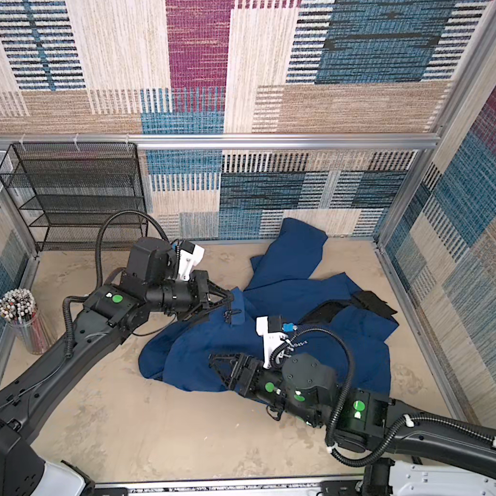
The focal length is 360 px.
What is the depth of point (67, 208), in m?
1.16
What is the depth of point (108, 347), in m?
0.53
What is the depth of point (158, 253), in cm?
58.0
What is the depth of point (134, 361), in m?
0.96
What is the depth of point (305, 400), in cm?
52.3
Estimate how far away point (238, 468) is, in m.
0.80
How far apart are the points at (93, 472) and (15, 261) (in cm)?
69.6
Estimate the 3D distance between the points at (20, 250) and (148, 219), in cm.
70.4
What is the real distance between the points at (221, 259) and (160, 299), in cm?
59.2
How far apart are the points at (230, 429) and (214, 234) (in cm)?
64.5
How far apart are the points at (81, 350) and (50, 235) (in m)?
0.75
